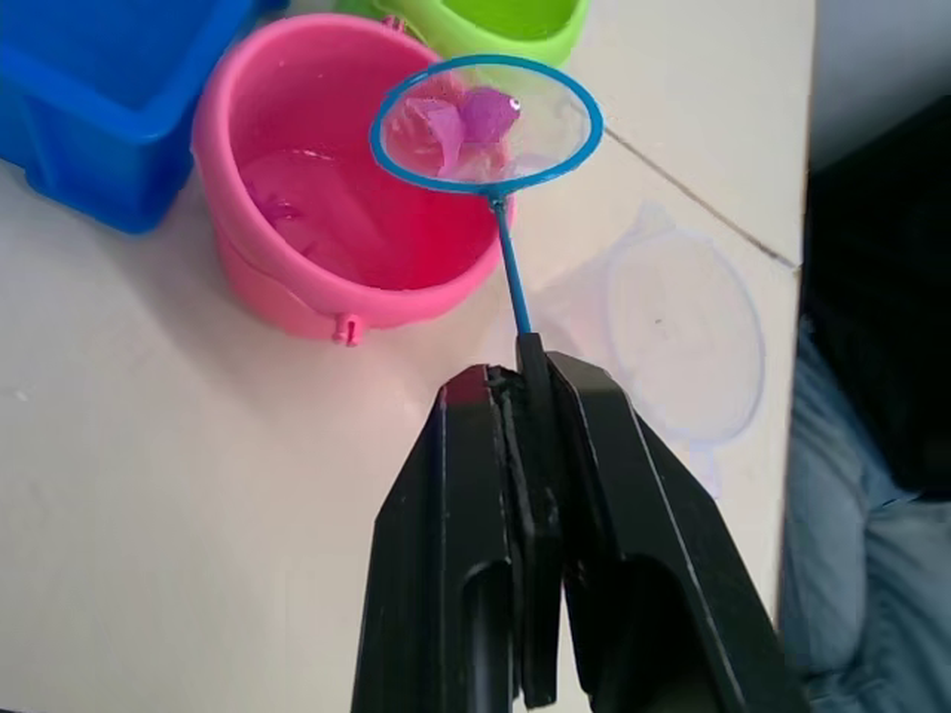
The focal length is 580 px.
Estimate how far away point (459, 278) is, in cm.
20.8
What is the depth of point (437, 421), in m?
0.071
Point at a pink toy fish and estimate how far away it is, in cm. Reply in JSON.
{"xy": [486, 112], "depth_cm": 19.4}
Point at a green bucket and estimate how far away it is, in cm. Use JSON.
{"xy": [450, 25], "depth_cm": 23.9}
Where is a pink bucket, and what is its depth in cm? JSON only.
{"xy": [335, 248], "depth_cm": 27.1}
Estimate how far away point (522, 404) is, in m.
0.079
